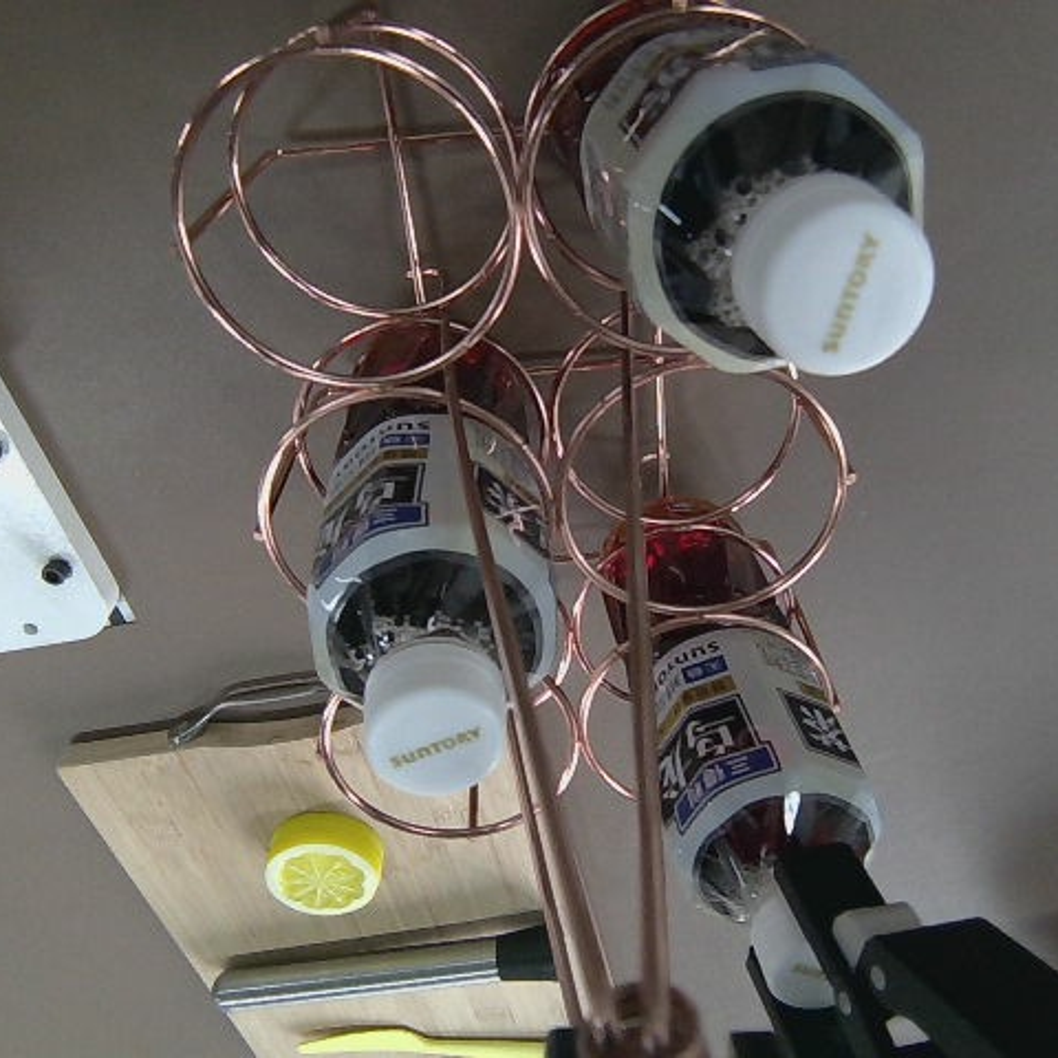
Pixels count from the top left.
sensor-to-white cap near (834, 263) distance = 0.176 meters
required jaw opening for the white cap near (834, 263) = 0.035 meters
